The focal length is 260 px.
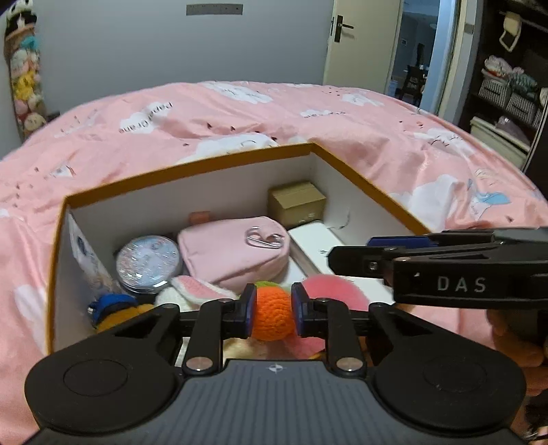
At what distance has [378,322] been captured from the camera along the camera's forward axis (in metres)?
0.082

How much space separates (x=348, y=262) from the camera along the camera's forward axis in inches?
7.15

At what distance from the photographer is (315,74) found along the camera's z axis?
163.1 cm

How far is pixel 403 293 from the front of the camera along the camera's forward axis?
0.143 m

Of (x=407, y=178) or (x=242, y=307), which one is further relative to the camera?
(x=407, y=178)

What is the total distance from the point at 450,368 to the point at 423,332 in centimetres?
2.3

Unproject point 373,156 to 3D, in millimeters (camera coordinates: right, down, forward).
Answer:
(162, -125, 402)

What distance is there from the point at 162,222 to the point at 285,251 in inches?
5.39

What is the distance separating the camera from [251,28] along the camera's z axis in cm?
136.7

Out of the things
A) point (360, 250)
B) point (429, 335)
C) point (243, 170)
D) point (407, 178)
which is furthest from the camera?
point (407, 178)

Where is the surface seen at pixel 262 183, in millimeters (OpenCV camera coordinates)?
(-19, -56, 302)

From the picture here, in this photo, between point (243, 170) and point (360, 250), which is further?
point (243, 170)

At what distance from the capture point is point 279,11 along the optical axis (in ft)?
4.242

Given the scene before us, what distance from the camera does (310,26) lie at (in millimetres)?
1381

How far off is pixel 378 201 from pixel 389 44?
1.981m

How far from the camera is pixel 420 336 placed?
66 mm

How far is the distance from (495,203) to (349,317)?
433mm

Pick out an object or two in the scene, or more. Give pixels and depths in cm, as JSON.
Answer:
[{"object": "carabiner", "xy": [266, 244], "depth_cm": 27.2}, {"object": "round glitter tin", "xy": [149, 264], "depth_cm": 22.1}, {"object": "gold carton", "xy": [296, 202], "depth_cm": 30.5}, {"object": "orange crocheted ball", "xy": [273, 317], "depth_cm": 13.6}]
